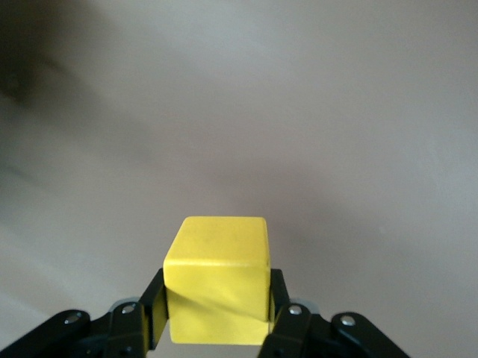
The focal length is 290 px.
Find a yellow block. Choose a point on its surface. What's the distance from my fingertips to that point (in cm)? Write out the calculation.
Where the fingertips would meet: at (221, 285), depth ~ 16.4 cm
Yellow block: at (216, 266), depth ~ 12.7 cm
Forward = object depth - fingertip depth = 12.7 - 16.4 = -3.7 cm
Right of the fingertips ~ 0.0 cm
Down from the fingertips ~ -2.2 cm
Straight-line distance = sqrt(forward**2 + right**2 + down**2) = sqrt((-3.7)**2 + 0.0**2 + (-2.2)**2) = 4.3 cm
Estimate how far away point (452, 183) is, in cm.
36.5
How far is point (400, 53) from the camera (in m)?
0.334
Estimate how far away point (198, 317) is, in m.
0.135
